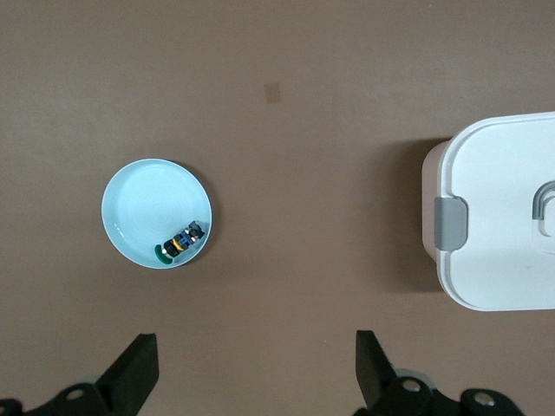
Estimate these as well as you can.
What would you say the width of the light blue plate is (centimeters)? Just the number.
18.5
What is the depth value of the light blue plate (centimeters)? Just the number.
56.3
